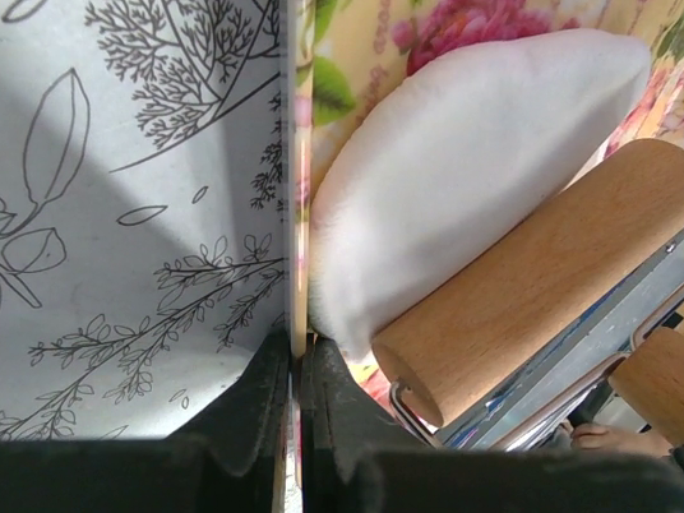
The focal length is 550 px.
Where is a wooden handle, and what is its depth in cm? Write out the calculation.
Pixel: (465, 337)
Endpoints: (511, 231), (577, 315)
Size in the image = sqrt((577 - 511)^2 + (315 - 231)^2) = 107 px
Real size: about 3.0 cm
Distance from the camera = focal length * real size / size in the image = 550 * 3.0 / 107 = 15.4 cm
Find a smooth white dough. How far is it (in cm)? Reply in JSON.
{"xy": [483, 133], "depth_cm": 12.4}
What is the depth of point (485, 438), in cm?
46.8
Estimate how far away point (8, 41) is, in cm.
6.5
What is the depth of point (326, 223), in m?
0.116
